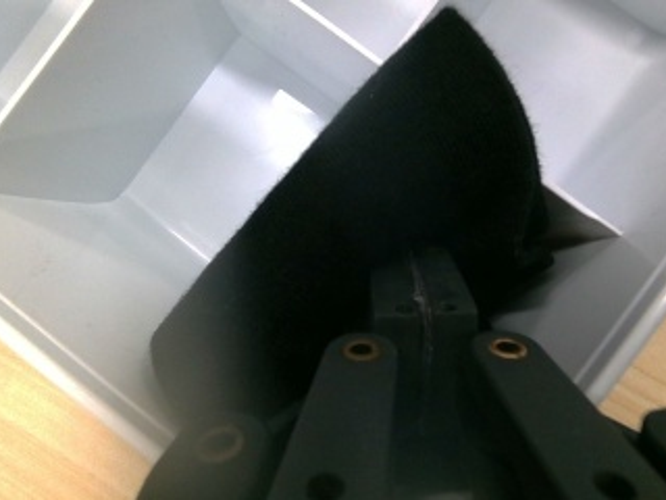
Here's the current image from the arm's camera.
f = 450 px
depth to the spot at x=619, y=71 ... 6in
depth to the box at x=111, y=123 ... 5in
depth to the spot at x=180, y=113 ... 6in
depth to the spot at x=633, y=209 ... 4in
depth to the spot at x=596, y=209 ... 4in
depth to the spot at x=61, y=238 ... 5in
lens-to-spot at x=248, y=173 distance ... 6in
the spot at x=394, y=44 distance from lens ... 6in
